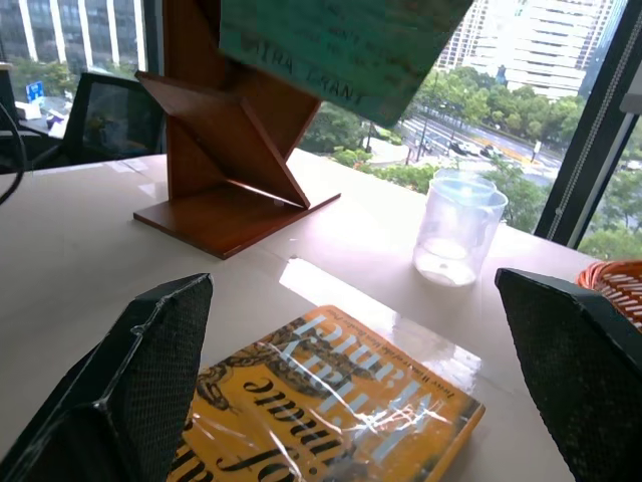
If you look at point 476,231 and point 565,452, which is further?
point 476,231

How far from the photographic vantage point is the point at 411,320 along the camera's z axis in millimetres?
382

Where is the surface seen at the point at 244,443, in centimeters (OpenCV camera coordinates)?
(-4.3, 12.3, 23.9)

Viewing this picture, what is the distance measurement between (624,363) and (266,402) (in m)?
0.241

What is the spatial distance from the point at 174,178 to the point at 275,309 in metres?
0.270

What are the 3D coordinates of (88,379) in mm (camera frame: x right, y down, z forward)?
(-35, 21, 60)

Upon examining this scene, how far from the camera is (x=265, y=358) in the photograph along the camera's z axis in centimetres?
30.4

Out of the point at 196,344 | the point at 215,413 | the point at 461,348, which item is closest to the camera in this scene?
the point at 196,344

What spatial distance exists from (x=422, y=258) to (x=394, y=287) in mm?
46

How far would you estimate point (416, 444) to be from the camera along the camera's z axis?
0.245m

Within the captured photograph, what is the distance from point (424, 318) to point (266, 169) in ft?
0.903

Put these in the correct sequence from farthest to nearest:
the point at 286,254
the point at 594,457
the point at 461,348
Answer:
the point at 286,254
the point at 461,348
the point at 594,457

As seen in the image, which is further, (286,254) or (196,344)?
(286,254)

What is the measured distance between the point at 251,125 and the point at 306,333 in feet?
0.727

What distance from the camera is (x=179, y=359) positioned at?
79 mm

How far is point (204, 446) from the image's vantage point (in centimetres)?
23.5

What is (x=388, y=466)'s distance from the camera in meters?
0.231

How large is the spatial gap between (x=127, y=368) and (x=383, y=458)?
0.217 metres

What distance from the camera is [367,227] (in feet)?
1.862

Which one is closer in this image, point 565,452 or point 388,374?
point 565,452

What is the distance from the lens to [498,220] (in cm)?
41.6

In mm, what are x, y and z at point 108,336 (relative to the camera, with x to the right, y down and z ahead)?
(-36, 17, 68)

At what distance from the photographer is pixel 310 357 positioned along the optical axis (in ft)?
1.015
